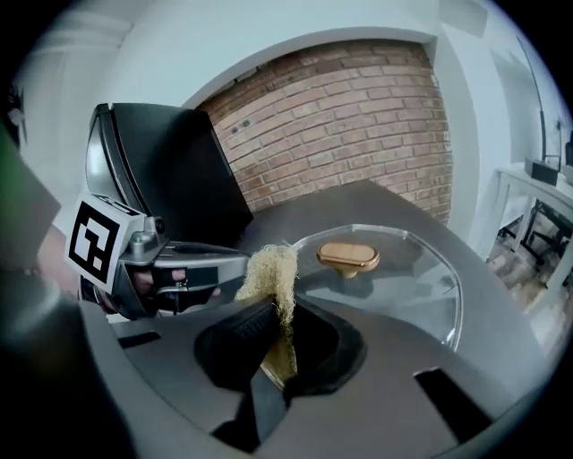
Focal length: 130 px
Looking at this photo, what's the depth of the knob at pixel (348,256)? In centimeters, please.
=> Approx. 14.3 centimeters.
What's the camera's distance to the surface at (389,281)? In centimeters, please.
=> Approx. 15.9 centimeters.
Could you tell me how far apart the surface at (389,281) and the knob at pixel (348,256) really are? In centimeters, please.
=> Approx. 9.1 centimeters.
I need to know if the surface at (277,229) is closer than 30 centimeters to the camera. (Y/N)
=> N.
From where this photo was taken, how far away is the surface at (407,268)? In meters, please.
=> Approx. 0.159 meters.
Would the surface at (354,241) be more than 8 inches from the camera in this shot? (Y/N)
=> Y.
